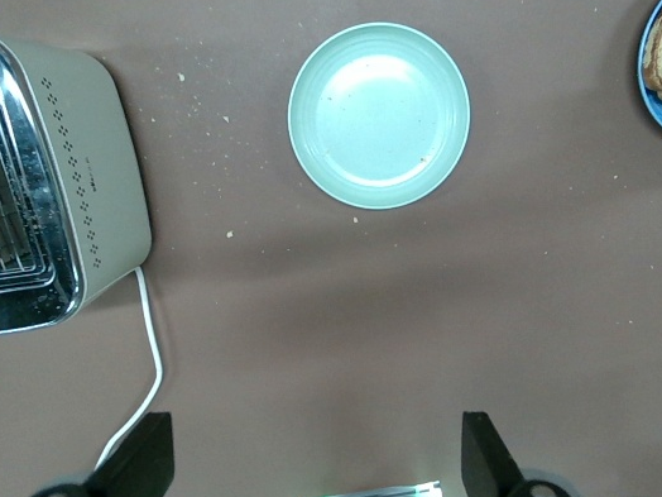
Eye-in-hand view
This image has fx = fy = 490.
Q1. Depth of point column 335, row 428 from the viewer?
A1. 0.660 m from the camera.

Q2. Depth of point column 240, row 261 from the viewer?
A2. 0.599 m from the camera.

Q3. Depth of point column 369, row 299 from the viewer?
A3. 0.608 m from the camera.

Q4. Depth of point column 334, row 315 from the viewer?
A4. 0.615 m from the camera.

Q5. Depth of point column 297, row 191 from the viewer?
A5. 0.574 m from the camera.

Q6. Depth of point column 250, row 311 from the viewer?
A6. 0.617 m from the camera.

